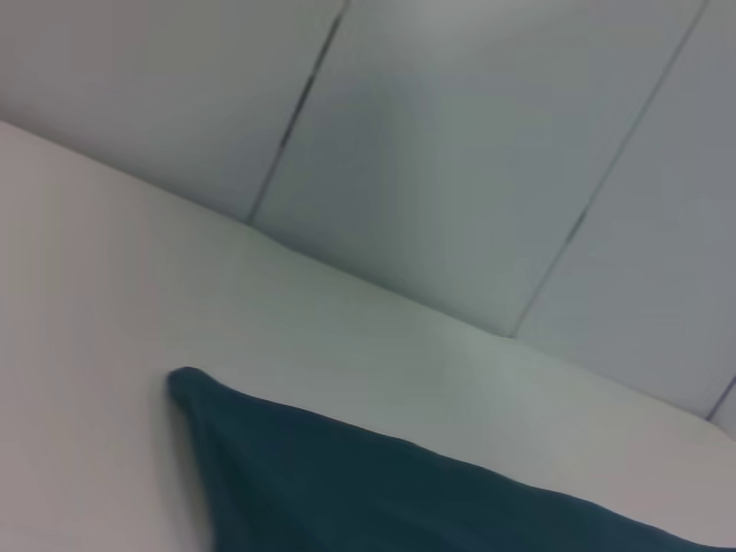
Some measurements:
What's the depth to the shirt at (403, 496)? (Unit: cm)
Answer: 44.0 centimeters
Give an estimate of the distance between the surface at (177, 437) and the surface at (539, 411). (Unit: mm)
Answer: 450 millimeters
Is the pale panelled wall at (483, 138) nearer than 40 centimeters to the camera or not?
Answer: No
